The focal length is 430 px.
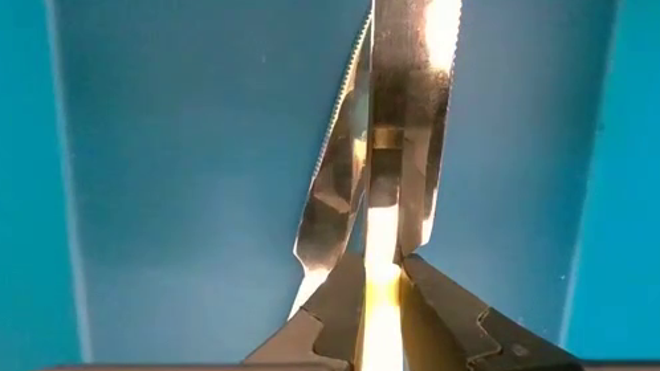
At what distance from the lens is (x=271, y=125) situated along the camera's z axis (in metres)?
0.134

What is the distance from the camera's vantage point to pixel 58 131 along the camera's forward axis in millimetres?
130

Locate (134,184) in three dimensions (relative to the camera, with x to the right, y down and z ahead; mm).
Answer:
(-61, 0, 138)

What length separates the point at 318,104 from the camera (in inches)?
5.22

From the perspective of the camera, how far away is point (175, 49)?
130 millimetres

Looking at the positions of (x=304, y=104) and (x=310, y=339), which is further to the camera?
(x=304, y=104)

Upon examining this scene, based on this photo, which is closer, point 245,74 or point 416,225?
point 416,225

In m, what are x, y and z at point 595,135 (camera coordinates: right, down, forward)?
(0.085, -0.016, 0.135)

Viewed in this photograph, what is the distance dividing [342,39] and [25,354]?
0.402 feet

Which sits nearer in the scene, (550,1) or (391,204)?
(391,204)

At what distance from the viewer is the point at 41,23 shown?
122mm

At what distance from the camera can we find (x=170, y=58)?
13.0cm

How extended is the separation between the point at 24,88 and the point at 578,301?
178 mm

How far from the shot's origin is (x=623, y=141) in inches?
5.02

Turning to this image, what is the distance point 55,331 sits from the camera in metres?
0.127

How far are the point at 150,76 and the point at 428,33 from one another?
0.278 feet

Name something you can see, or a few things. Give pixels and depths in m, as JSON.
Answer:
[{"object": "yellow-handled knife", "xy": [411, 74], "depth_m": 0.091}]

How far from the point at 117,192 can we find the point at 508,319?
0.392 feet
